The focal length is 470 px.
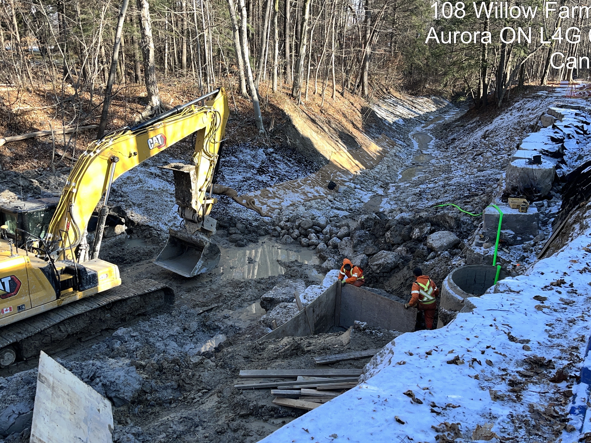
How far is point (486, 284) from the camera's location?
355 inches

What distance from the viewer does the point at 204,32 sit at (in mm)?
20470

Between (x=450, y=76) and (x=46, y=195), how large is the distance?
86.8 ft

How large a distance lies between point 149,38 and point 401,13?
2690 cm

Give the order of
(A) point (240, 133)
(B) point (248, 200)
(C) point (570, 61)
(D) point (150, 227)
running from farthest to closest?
(C) point (570, 61), (A) point (240, 133), (B) point (248, 200), (D) point (150, 227)

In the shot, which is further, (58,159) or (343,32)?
(343,32)

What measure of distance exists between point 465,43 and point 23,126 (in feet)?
82.0

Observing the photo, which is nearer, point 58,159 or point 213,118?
point 213,118

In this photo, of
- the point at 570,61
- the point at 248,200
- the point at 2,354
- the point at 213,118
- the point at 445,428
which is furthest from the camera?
the point at 570,61

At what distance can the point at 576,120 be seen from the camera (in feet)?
59.4

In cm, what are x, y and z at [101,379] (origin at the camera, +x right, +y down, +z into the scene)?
(-273, 223, 660)

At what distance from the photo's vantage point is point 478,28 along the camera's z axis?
28807 mm

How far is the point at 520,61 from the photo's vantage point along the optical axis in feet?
119

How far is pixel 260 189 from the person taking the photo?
1709 centimetres

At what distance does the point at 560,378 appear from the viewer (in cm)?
482

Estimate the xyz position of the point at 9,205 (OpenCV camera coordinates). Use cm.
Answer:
(-533, -30, 873)

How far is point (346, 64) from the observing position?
39324mm

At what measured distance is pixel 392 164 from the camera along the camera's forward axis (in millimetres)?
24957

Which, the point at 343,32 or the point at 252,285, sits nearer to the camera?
the point at 252,285

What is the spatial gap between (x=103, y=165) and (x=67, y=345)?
3.34 m

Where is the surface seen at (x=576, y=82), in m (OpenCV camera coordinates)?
(22.06, -10.98, 37.44)

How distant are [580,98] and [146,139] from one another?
25851 mm

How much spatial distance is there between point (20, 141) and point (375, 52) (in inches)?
1019
